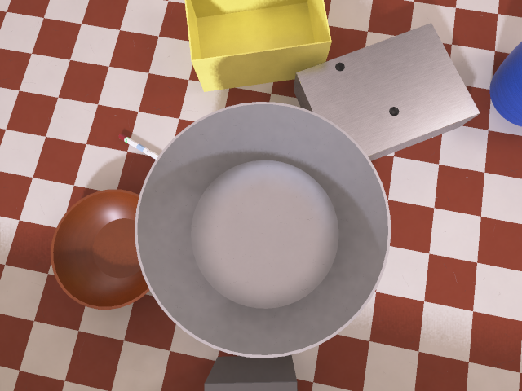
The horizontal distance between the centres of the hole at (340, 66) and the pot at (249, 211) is 9 inches.
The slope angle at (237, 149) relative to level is 84 deg.
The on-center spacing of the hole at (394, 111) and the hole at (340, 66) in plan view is 3 inches.
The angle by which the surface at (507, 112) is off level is 77 deg.
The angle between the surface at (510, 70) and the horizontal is 85 deg.
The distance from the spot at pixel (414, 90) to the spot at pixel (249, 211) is 10 inches.
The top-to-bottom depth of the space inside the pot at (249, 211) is 6 inches.
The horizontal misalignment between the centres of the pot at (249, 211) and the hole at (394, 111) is 8 inches.
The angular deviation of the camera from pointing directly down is 10 deg.
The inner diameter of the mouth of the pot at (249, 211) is 8 inches.
